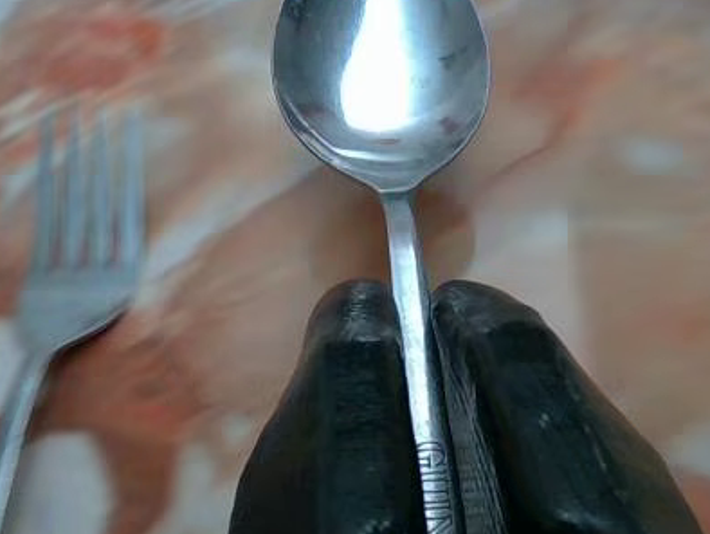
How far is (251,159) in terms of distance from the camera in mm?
149

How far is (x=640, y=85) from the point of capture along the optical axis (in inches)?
6.16

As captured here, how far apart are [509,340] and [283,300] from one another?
54 millimetres

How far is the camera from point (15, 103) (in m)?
0.17

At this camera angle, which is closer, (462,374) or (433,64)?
(462,374)

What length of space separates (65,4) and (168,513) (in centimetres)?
15.4

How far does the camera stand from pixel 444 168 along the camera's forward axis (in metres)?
0.14

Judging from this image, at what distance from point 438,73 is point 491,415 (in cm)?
7.9

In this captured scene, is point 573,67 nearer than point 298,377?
No

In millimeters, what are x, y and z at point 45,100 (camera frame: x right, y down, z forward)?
(-74, -40, 171)

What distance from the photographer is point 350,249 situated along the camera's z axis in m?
0.13

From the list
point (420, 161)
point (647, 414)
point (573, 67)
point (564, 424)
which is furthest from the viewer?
point (573, 67)

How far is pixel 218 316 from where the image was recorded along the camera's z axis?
125 mm

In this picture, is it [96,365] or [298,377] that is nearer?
[298,377]

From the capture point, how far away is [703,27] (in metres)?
0.17

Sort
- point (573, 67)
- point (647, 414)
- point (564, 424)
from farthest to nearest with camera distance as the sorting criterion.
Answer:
1. point (573, 67)
2. point (647, 414)
3. point (564, 424)

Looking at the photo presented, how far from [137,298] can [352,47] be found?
0.195 feet

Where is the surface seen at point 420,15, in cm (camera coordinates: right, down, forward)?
(1.2, -4.6, 13.3)

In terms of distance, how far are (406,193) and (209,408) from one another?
0.161 feet

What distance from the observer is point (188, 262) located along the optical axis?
133mm

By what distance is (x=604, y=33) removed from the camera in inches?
6.67

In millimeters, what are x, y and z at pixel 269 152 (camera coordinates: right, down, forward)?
(-18, -24, 150)

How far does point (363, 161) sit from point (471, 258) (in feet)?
0.08
